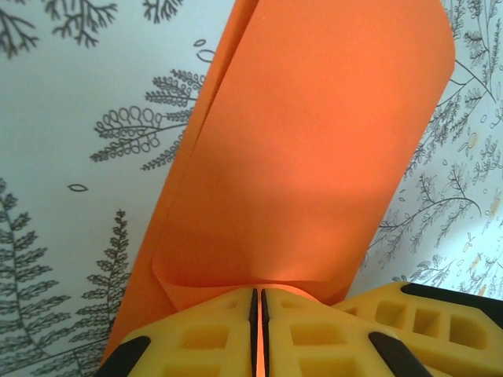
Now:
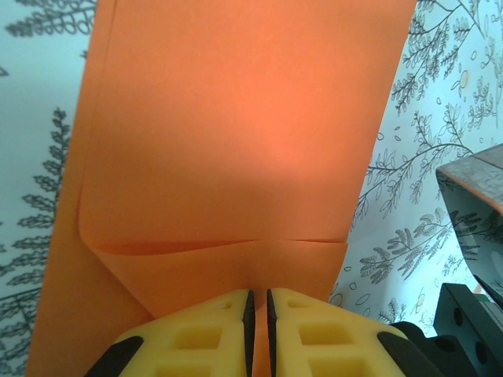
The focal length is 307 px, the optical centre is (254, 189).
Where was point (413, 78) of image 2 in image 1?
[422, 147]
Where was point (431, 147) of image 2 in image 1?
[433, 203]
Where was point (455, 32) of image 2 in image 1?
[466, 101]
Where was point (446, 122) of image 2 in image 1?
[450, 180]
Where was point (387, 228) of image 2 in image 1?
[384, 277]
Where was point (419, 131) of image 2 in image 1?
[423, 191]
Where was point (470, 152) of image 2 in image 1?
[473, 203]
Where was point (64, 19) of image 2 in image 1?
[132, 143]
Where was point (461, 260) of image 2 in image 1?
hidden
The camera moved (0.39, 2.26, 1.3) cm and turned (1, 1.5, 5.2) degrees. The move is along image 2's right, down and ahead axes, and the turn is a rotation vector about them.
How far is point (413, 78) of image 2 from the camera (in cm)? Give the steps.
Same point in image 1: (422, 147)
Lens distortion: small
Corrected for the turn = (422, 147) rotated by (-1, -1.5, -5.2) degrees = (407, 139)
Shift in y = 139 - 78 = 61 px
Pixels from centre = 139 - 189 = -50 px
Depth = (focal length * move down - pixels from centre * move ahead) / shift = (307 * 2.26 - (-50) * 1.3) / 61 = (693.82 - (-65)) / 61 = 758.82 / 61 = 12.4 cm
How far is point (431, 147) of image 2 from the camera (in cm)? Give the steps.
Same point in image 1: (433, 203)
Lens distortion: small
Corrected for the turn = (433, 203) rotated by (-1, -1.5, -5.2) degrees = (423, 192)
Shift in y = 192 - 147 = 45 px
Pixels from centre = 192 - 189 = 3 px
Depth = (focal length * move down - pixels from centre * move ahead) / shift = (307 * 2.26 - 3 * 1.3) / 45 = (693.82 - 3.9) / 45 = 689.92 / 45 = 15.3 cm
